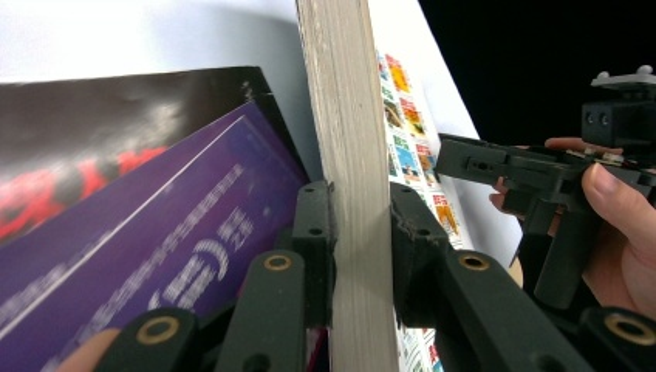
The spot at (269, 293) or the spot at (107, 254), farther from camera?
the spot at (107, 254)
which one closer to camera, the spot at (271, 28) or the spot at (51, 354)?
the spot at (51, 354)
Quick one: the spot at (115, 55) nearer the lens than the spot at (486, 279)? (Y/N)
N
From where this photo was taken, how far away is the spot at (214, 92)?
0.16 m
